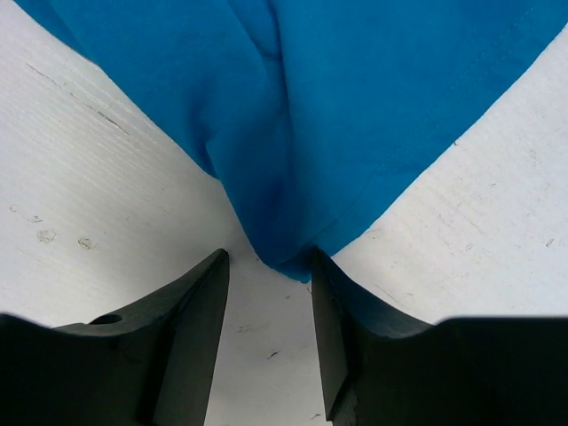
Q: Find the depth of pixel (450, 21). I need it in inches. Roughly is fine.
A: 5 inches
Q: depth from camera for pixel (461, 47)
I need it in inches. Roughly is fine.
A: 5 inches
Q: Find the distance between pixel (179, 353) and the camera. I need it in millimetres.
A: 77 millimetres
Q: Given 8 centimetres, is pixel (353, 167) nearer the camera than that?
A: No
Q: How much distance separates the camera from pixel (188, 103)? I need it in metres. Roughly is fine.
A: 0.12 metres
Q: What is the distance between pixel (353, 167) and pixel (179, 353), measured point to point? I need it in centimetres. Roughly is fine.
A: 9 centimetres
